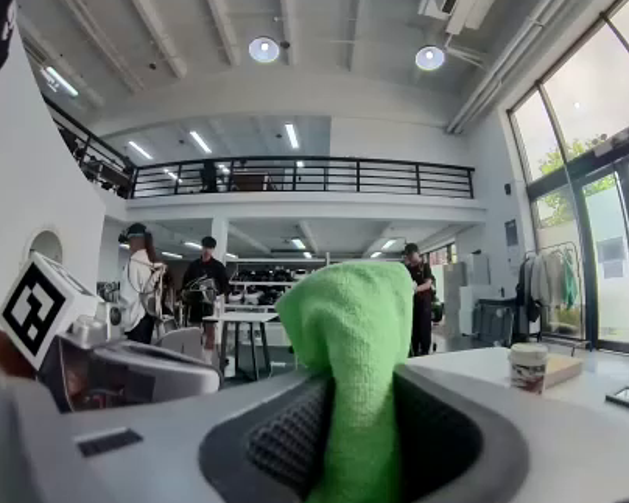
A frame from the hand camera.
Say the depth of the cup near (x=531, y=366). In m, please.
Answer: 0.31 metres from the camera.
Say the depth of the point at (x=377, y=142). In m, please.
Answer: 4.59 metres from the camera.
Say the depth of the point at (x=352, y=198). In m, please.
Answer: 4.14 metres from the camera.
